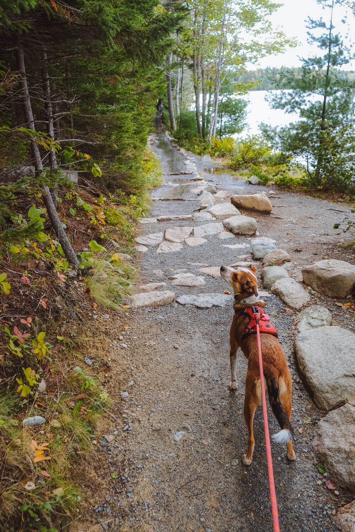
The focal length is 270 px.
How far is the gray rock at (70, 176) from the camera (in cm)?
550.0
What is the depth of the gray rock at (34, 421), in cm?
205.5
